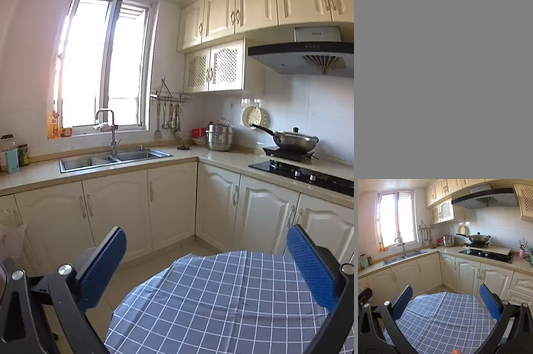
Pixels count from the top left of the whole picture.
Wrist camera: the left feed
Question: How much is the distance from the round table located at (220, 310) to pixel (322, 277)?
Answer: That's roughly 0.379 meters.

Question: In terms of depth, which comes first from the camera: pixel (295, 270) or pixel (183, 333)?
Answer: Pixel (183, 333) is closer.

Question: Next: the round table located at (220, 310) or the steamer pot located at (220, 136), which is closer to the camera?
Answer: Should be the round table.

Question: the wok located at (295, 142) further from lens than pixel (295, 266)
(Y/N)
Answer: Y

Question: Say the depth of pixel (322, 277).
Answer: The depth is 0.063 meters.

